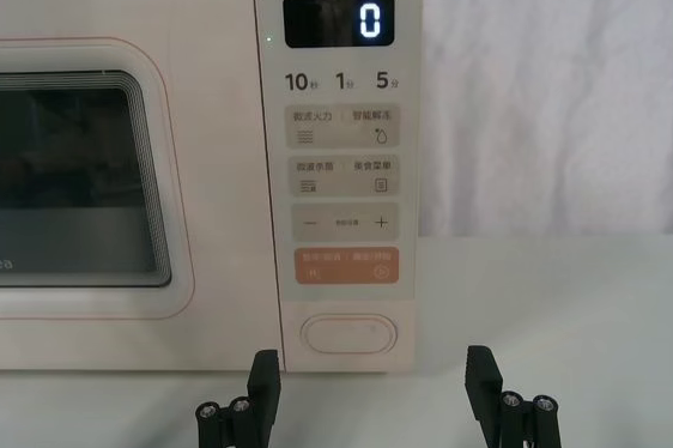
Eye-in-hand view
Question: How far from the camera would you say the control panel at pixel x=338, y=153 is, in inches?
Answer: roughly 9.6 in

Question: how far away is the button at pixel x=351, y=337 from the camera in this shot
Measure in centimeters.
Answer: roughly 28.5 cm

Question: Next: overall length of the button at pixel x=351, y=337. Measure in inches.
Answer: roughly 2.3 in

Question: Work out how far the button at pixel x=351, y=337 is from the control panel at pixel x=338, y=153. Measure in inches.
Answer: roughly 4.5 in

